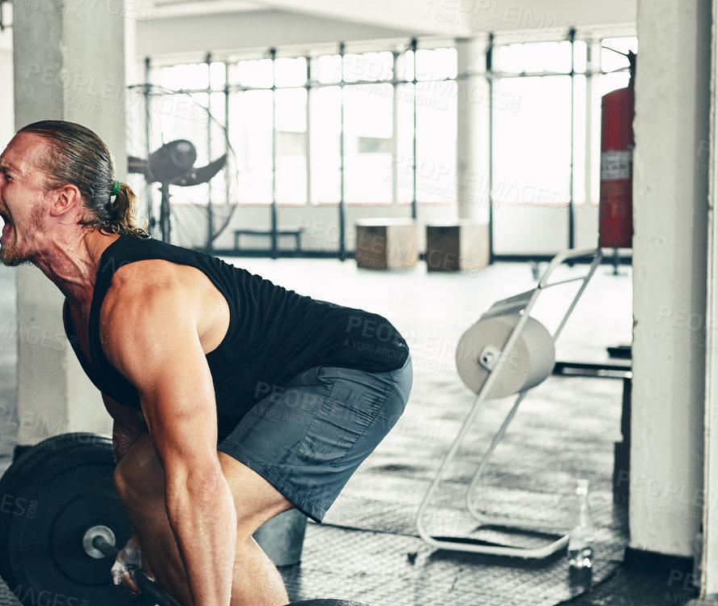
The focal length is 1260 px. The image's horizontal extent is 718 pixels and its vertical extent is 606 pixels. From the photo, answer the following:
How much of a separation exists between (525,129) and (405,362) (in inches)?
560

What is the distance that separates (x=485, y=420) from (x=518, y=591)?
2.74 m

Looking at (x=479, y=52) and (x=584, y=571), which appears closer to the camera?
(x=584, y=571)

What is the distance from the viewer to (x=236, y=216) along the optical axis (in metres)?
18.5

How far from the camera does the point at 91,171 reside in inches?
78.0

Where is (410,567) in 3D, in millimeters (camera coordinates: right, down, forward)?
(137, 700, 3341)

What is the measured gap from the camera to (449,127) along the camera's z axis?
16635mm

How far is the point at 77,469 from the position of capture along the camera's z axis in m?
2.58

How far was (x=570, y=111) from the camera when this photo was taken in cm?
1572

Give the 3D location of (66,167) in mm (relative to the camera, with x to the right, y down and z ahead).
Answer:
(-455, -212, 1955)

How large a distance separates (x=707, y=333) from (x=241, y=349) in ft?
4.64

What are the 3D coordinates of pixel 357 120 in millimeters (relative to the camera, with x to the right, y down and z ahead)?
(-25, -2521, 17467)

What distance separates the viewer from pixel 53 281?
2.02m

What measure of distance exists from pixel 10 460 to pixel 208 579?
305 cm

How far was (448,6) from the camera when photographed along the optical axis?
15.5 m

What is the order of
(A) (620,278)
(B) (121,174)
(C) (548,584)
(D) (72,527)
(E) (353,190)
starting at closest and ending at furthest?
(D) (72,527) < (C) (548,584) < (B) (121,174) < (A) (620,278) < (E) (353,190)

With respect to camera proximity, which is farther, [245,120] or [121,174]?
[245,120]

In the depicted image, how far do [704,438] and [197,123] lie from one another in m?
3.74

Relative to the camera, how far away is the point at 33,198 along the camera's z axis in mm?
1939

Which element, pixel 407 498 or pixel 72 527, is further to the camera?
pixel 407 498

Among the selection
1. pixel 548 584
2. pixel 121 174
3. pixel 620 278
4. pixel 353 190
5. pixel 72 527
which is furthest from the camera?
pixel 353 190

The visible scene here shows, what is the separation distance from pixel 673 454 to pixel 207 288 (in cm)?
163

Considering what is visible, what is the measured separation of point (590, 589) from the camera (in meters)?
3.13
